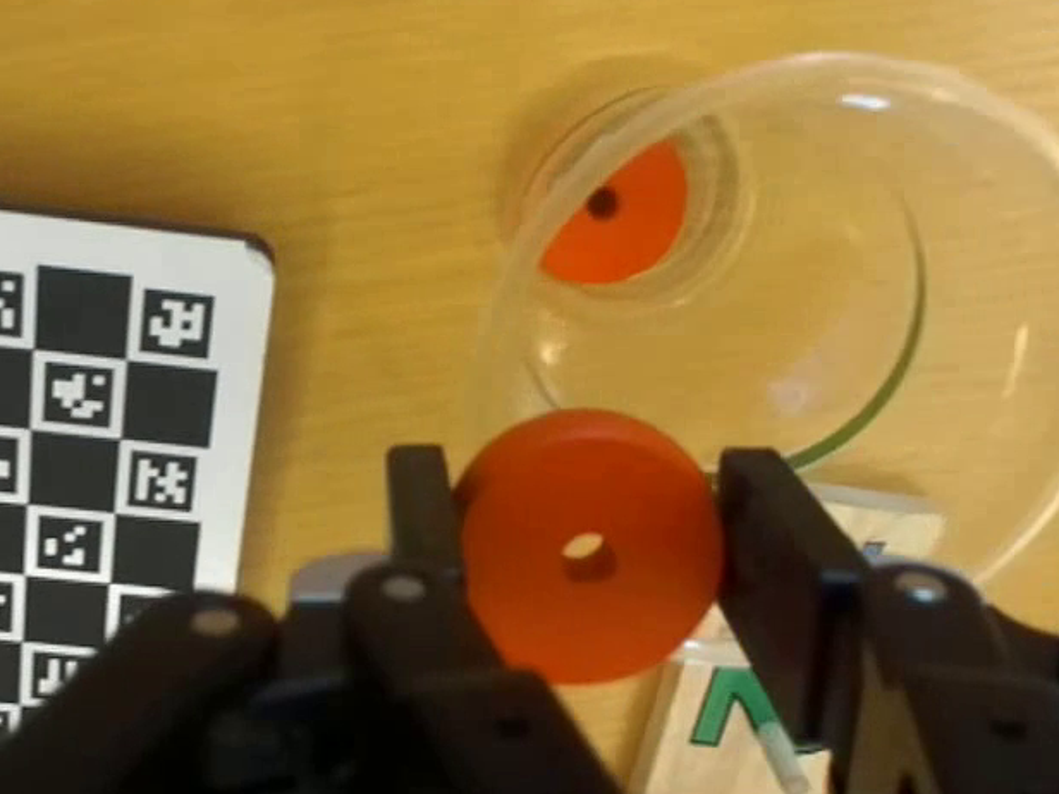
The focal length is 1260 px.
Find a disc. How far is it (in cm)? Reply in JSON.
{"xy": [590, 487], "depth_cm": 16.2}
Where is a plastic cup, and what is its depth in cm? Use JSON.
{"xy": [975, 244], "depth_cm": 29.1}
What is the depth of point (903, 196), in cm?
28.6
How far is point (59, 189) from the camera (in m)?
0.279
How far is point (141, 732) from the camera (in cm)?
10.1
